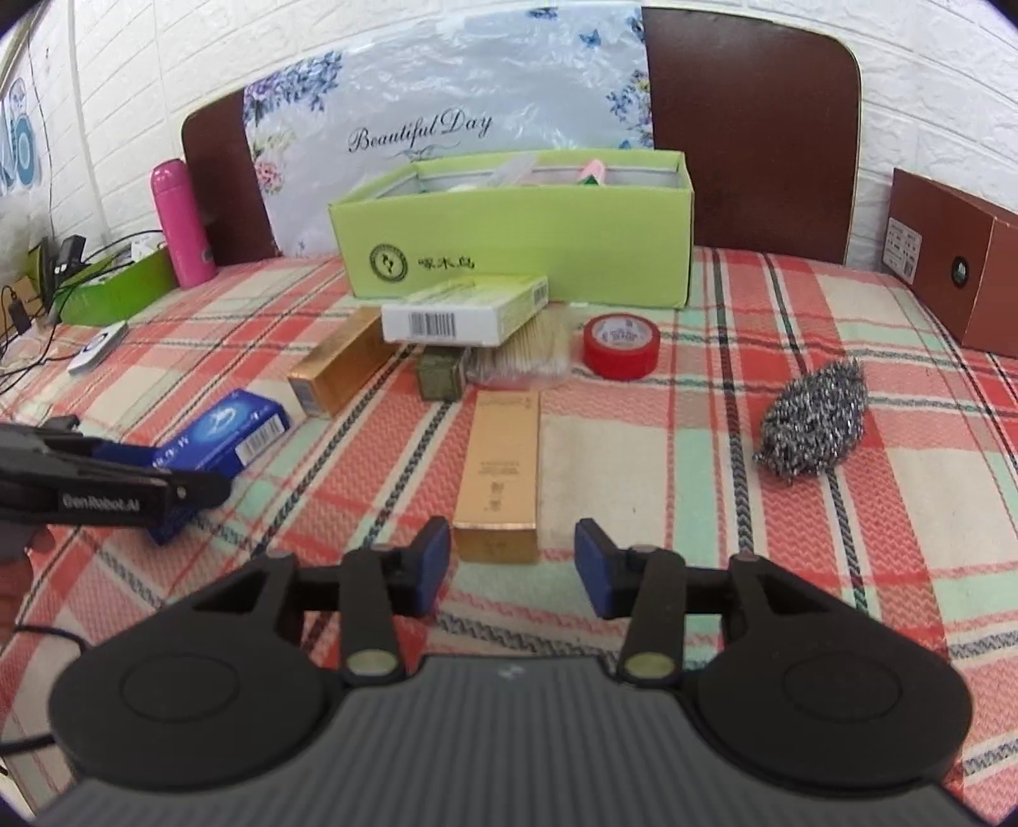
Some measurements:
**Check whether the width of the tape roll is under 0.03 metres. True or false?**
false

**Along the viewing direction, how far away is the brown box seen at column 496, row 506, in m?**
0.171 metres

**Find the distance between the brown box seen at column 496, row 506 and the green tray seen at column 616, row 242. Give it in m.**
0.208 metres

